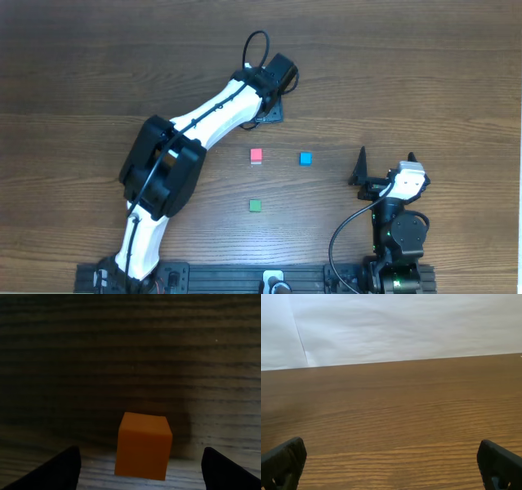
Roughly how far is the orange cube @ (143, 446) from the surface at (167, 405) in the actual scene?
3.6 centimetres
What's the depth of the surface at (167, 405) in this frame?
11.1 centimetres
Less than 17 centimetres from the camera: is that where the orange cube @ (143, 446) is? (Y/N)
Y
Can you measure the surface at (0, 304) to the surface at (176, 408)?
12.3 centimetres
